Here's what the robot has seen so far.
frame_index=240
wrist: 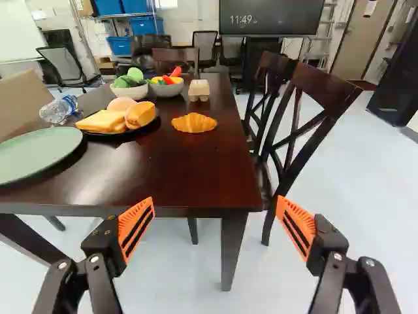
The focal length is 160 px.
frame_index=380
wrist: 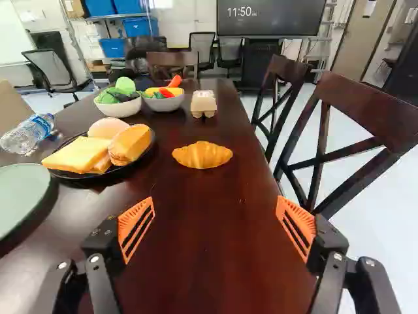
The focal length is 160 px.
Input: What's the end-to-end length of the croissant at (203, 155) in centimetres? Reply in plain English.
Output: My estimate is 14.8 centimetres.
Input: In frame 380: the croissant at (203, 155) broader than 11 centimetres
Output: no
